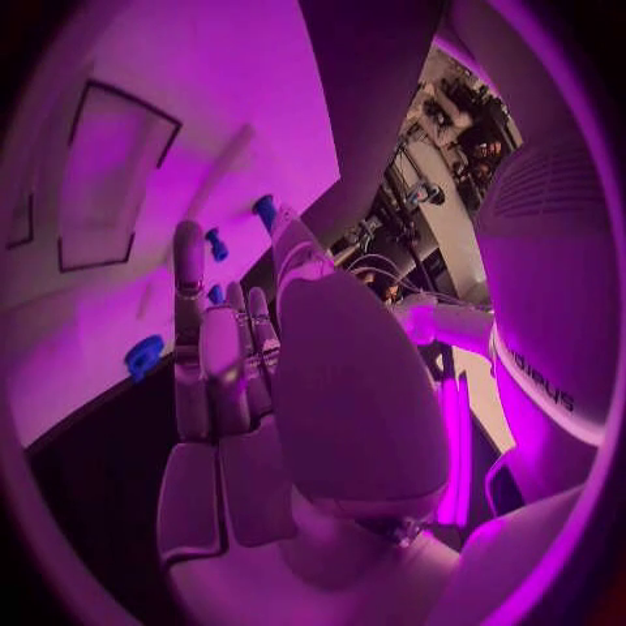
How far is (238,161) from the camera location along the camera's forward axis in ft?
0.306

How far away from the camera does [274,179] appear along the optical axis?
0.447 feet

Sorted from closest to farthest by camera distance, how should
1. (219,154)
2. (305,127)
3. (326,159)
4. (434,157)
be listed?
(219,154) < (305,127) < (326,159) < (434,157)

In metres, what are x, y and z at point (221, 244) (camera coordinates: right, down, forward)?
(-0.071, -0.042, 0.126)

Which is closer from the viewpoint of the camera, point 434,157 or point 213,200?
point 213,200

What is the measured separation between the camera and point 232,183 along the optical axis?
105mm

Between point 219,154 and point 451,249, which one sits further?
point 451,249

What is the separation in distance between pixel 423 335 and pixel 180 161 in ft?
1.862

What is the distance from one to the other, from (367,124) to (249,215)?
0.488ft

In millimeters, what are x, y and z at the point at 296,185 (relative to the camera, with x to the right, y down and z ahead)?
(-14, -106, 169)

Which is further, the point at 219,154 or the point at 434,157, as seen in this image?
the point at 434,157

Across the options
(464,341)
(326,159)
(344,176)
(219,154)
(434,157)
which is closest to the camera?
(219,154)

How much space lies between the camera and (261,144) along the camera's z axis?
0.314 ft

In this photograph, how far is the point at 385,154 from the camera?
0.239 meters

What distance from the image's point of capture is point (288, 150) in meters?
0.118

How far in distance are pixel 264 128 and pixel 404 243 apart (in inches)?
23.88

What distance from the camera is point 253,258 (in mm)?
249

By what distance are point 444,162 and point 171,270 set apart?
3317mm

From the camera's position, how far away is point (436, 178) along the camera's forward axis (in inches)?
77.14

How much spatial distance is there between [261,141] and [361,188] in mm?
290

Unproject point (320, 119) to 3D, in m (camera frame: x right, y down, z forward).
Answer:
(0.008, -0.121, 0.107)

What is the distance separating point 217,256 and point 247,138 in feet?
0.242

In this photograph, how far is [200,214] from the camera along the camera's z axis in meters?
0.104
